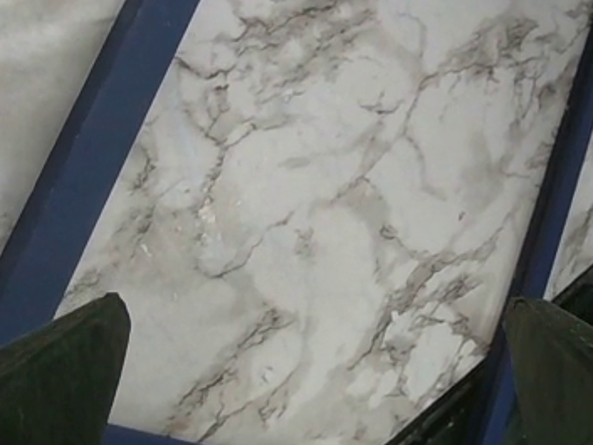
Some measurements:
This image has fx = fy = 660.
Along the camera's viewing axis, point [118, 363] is 14.7 centimetres out.
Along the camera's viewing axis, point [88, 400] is 12.9 centimetres out.
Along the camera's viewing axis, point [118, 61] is 25.2 centimetres out.
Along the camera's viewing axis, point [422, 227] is 39.6 centimetres out.
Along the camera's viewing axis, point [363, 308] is 37.1 centimetres out.
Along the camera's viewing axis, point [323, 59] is 33.6 centimetres out.
